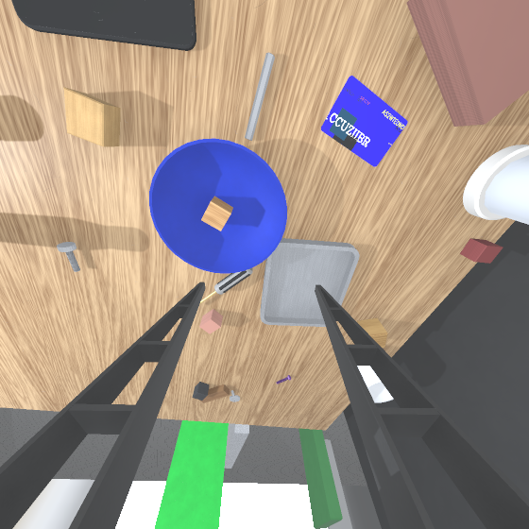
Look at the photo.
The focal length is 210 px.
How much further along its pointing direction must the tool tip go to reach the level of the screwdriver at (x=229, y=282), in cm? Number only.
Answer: 13.8
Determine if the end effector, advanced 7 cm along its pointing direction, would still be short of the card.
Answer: yes
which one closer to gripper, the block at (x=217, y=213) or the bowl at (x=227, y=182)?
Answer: block
